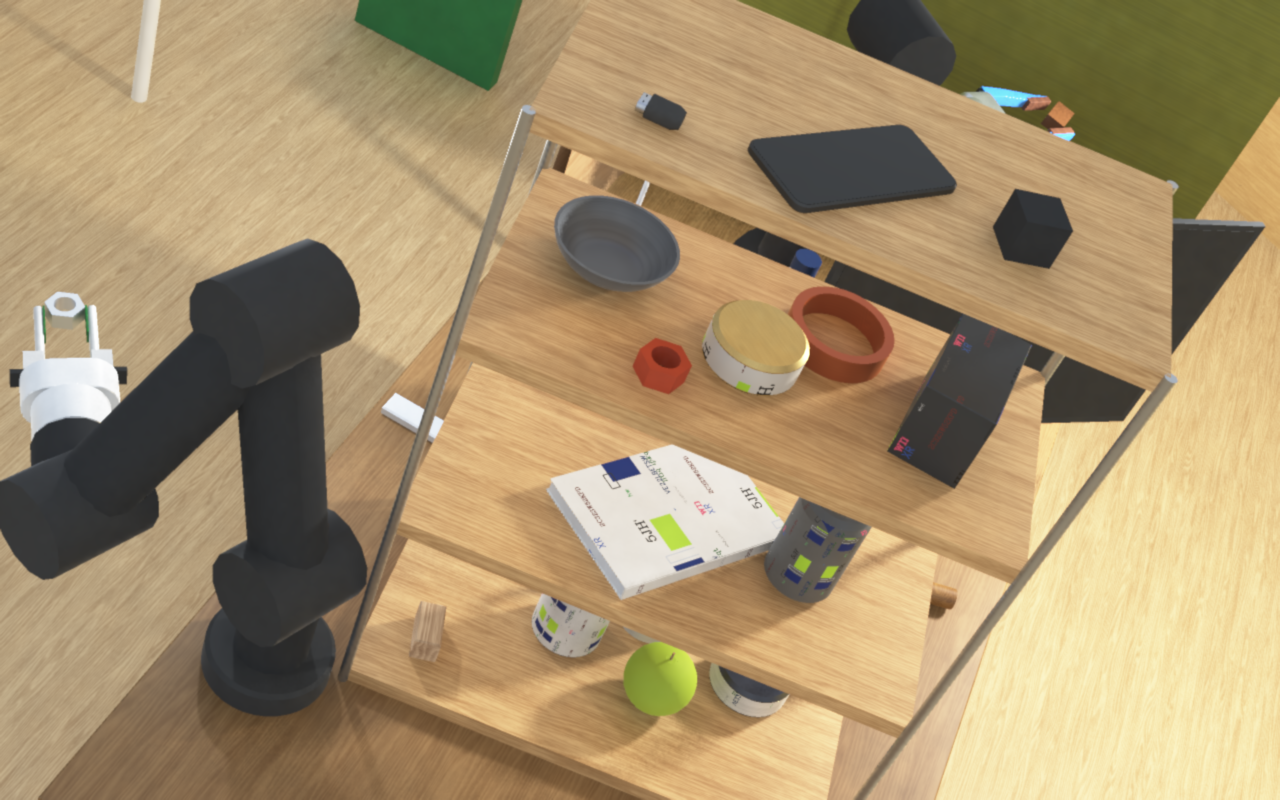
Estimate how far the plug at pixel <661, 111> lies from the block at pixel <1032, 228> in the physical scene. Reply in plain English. About 0.9 feet apart.
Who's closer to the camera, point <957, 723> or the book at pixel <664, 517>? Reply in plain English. That would be the book at pixel <664, 517>.
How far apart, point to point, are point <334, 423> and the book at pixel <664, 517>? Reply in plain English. That's roughly 4.1 feet.
